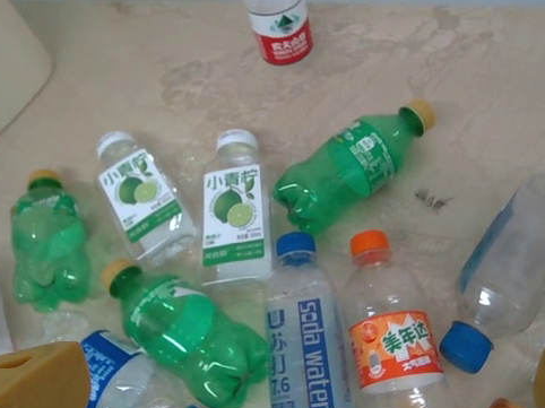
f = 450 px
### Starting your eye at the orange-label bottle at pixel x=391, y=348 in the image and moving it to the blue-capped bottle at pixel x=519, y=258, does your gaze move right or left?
Right.

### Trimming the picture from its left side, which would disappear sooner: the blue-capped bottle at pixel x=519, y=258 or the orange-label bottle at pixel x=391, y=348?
The orange-label bottle.

